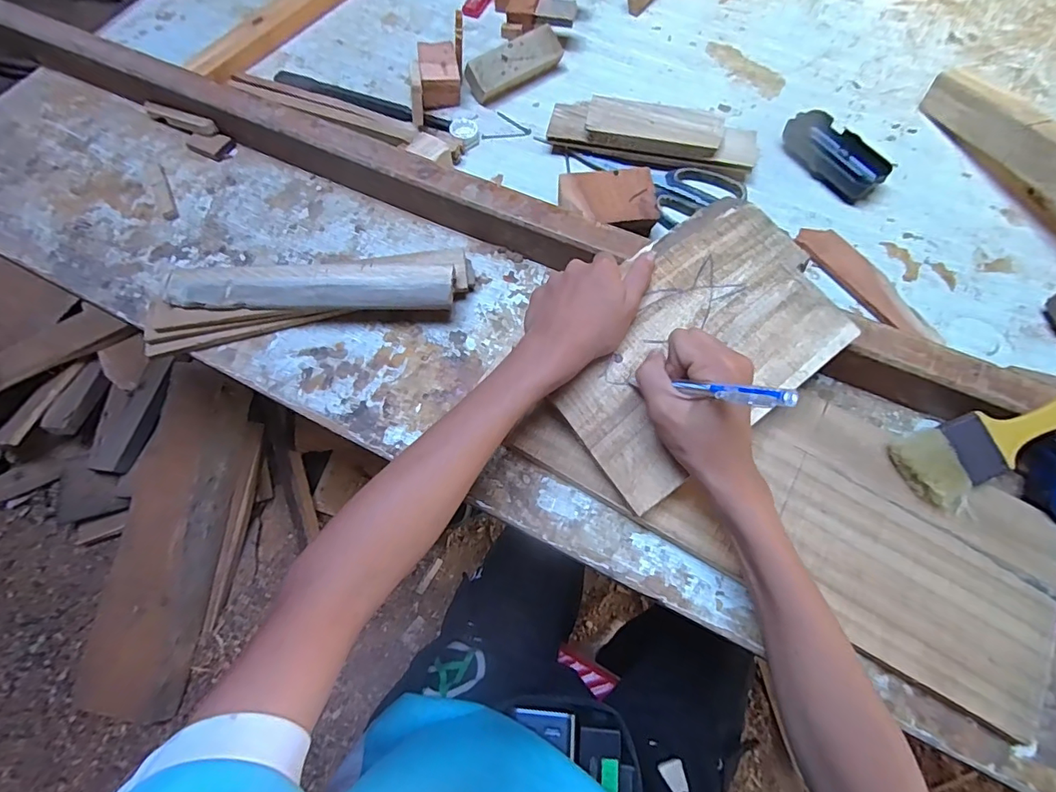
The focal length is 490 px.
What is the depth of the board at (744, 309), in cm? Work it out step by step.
Edges: (577, 437), (803, 251)
Real span ~ 22.5 cm
Span in pixels = sqrt((803 - 577)**2 + (437 - 251)**2) = 293 px
Depth = focal length * real span / span in pixels = 490 * 22.5 / 293 = 37.6 cm
